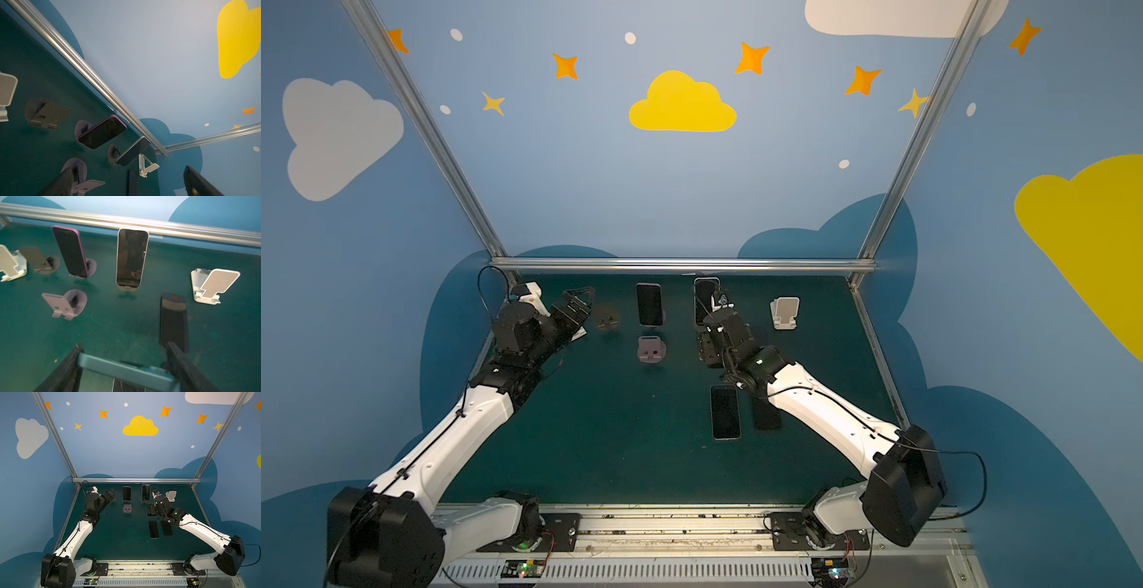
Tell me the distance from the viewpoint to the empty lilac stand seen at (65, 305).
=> about 25.9 centimetres
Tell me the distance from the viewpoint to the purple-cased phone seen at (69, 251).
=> about 28.4 centimetres
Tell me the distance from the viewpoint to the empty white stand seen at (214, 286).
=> about 32.1 centimetres
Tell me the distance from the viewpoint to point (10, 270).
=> about 33.5 centimetres
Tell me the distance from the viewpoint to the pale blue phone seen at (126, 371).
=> about 6.9 centimetres
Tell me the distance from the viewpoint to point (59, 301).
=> about 24.9 centimetres
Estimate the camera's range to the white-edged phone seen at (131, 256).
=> about 27.4 centimetres
